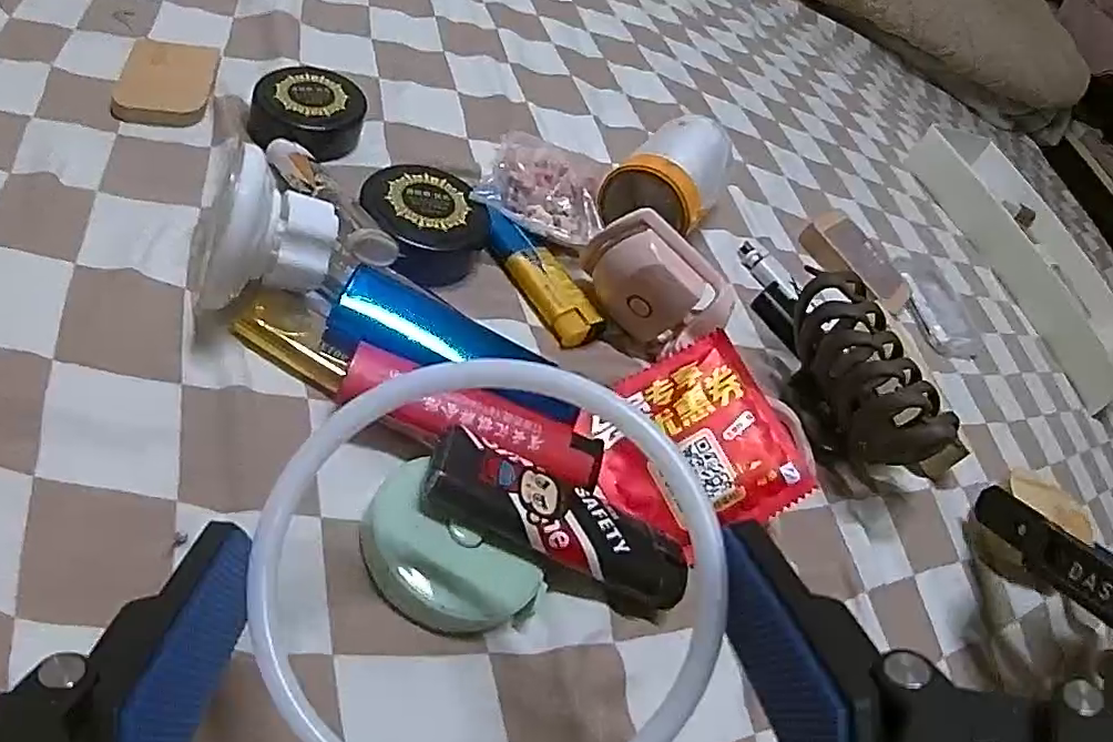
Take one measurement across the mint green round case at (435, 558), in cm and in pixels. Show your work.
True size ≈ 4.7 cm
Edges: (373, 495), (504, 627)
Apparent size = √((504 − 373)² + (627 − 495)²) = 186 px
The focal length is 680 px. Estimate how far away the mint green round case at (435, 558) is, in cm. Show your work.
Distance from the camera = focal length × true size ÷ apparent size = 680 × 4.7 ÷ 186 = 17.2 cm
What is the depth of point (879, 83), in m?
0.70
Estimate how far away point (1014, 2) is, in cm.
84.3
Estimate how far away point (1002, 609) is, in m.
0.23
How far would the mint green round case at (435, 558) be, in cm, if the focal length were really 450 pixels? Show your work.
Distance from the camera = focal length × true size ÷ apparent size = 450 × 4.7 ÷ 186 = 11.4 cm
